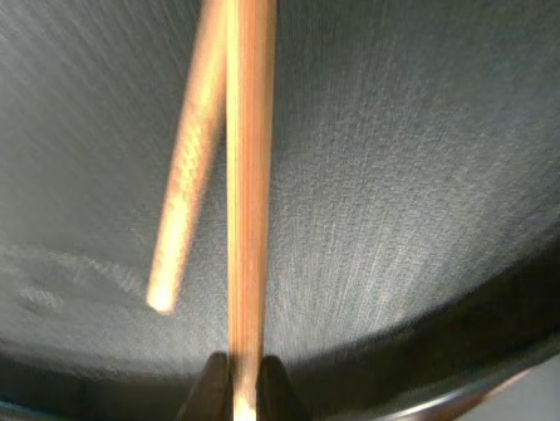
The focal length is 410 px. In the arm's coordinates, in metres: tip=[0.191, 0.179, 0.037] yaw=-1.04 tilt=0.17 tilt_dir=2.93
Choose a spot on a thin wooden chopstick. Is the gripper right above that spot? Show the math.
Thin wooden chopstick: at (201, 113)
Spot straight below the gripper: (260, 260)
Offset right in the picture ~ -0.017 m
Offset up in the picture ~ 0.048 m
Picture right, in the arm's axes = (cos(yaw), sin(yaw)) = (cos(-1.04), sin(-1.04)) = (0.506, -0.862)
Picture up, in the arm's axes = (-sin(yaw), cos(yaw)) = (0.862, 0.506)
Move = offset right * picture right + offset up * picture up = -0.017 * (0.506, -0.862) + 0.048 * (0.862, 0.506) = (0.033, 0.039) m
Target = tip + move = (0.191, 0.179) + (0.033, 0.039) = (0.224, 0.218) m
Length of the move = sqrt(0.033**2 + 0.039**2) = 0.051 m
Lined up (within 0.02 m)? 0.051 >= 0.02, so no
